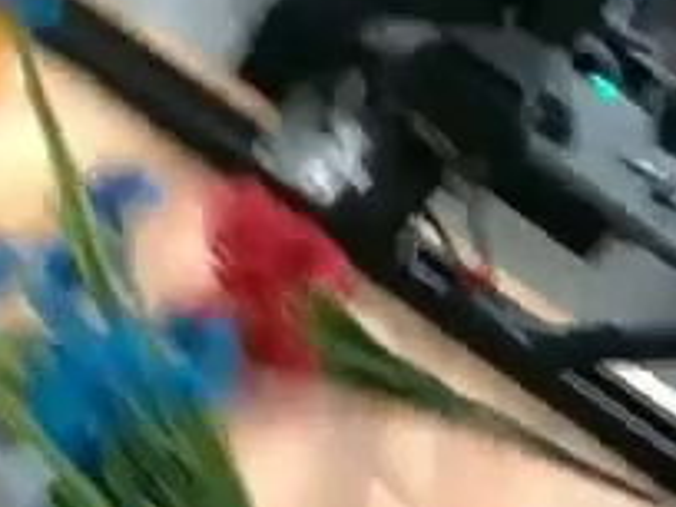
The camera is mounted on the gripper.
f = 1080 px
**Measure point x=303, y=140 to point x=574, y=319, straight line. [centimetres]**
27.3 cm.

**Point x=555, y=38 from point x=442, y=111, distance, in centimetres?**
21.8 cm.

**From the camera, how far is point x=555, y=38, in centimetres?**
43.8 cm.

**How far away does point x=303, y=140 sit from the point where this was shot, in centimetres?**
74.2 cm.

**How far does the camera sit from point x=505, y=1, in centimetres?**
43.6 cm.

